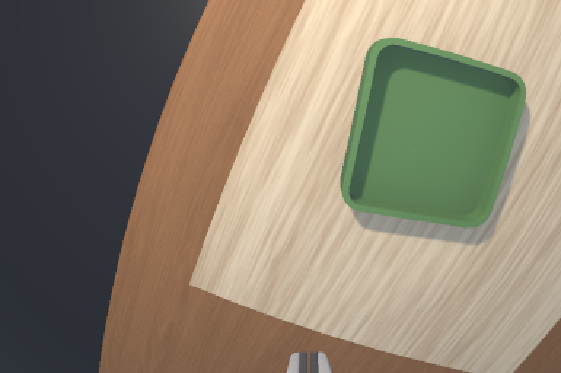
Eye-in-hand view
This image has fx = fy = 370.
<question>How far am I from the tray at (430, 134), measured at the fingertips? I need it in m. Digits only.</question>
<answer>0.201</answer>
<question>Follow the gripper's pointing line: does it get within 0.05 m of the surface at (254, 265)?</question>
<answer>Nope.</answer>
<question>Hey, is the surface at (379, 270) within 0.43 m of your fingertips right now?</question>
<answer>Yep.</answer>
